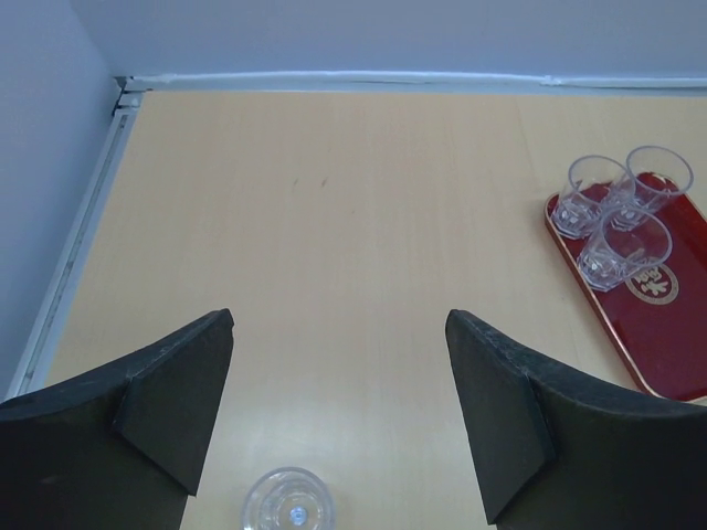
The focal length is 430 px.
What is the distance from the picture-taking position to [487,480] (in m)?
0.112

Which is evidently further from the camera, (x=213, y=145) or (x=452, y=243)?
(x=213, y=145)

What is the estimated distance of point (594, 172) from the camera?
1.520ft

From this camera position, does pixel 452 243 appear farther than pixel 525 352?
Yes

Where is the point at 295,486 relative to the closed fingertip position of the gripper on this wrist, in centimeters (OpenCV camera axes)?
(-4.5, 16.3, 20.8)

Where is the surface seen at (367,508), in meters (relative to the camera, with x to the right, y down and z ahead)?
(0.009, 0.193, 0.350)

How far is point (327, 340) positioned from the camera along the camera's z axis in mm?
417

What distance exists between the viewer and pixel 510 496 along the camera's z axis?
0.094m

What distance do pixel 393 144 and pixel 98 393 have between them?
1.645 ft

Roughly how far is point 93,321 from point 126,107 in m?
0.324

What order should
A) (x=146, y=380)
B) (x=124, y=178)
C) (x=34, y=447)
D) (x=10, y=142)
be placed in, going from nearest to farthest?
1. (x=34, y=447)
2. (x=146, y=380)
3. (x=10, y=142)
4. (x=124, y=178)

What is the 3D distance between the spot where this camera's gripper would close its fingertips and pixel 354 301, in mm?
287

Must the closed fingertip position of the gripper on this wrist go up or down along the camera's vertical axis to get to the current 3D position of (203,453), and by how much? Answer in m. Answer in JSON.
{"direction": "down", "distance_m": 0.037}

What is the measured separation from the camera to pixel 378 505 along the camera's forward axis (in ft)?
1.150

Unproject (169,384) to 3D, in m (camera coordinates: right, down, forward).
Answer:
(-0.044, 0.027, 0.102)

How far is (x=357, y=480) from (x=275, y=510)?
0.070m

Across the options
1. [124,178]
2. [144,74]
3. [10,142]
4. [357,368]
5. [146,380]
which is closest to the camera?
[146,380]

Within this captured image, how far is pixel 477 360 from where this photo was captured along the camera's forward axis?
118 mm

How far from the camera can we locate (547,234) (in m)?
0.474

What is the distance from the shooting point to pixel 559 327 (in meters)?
0.424

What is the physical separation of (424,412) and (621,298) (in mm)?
235

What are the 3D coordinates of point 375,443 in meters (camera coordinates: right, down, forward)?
(0.016, 0.149, 0.373)

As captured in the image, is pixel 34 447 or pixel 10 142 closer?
pixel 34 447

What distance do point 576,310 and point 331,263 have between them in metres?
0.253

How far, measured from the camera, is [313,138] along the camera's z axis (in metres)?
0.542

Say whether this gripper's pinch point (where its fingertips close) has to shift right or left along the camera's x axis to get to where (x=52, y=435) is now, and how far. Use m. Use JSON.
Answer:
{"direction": "left", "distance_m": 0.039}
